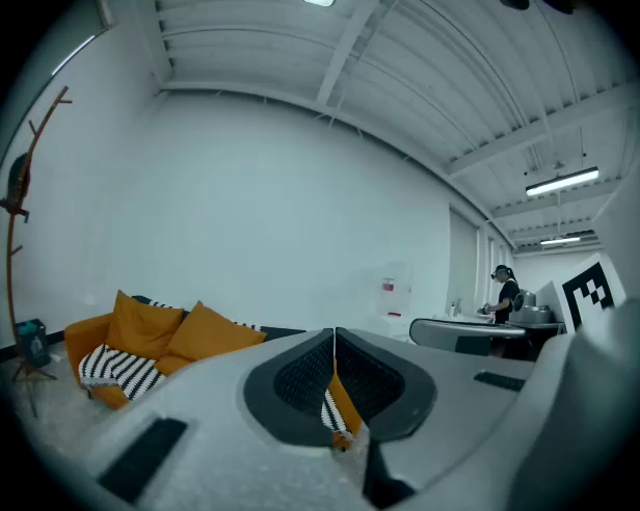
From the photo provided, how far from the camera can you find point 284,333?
3.750ft

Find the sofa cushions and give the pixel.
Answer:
(157, 334)

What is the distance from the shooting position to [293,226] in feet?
4.174

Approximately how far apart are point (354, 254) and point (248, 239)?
92.7 cm

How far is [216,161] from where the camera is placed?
108.3 centimetres

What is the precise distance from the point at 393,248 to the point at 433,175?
1.667 m

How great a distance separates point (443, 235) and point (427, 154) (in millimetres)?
1242

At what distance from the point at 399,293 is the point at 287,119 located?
2114mm

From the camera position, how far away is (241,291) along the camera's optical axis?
1108mm

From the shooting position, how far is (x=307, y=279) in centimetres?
128.3

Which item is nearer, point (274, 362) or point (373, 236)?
point (274, 362)

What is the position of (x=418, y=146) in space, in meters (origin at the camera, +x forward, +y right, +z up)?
(1.707, 1.371, 1.537)

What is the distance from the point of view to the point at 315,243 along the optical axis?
132.3 centimetres

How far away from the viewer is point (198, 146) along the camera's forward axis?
40.42 inches

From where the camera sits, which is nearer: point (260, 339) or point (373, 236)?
point (260, 339)

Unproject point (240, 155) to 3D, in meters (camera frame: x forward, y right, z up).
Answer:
(1.150, -0.699, 0.865)

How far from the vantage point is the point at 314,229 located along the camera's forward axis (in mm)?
1330
